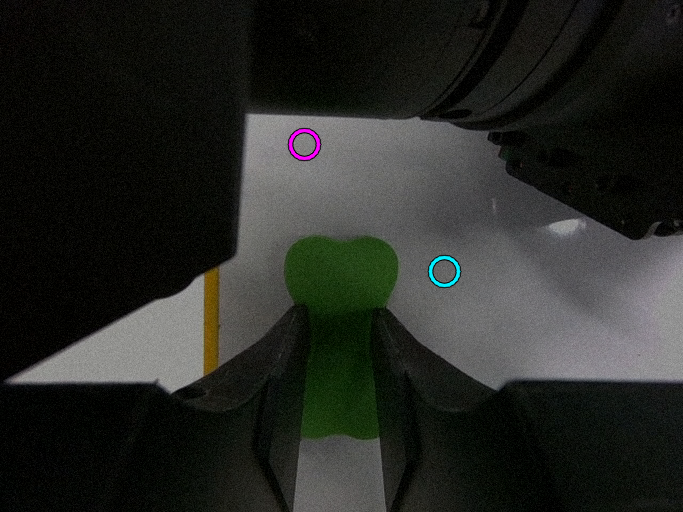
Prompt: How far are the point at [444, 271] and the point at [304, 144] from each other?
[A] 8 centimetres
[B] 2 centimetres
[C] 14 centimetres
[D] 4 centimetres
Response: [A]

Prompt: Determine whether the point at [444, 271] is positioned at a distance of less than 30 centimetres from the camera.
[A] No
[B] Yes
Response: [B]

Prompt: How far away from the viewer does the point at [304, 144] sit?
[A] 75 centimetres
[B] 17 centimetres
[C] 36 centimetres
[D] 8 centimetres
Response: [B]

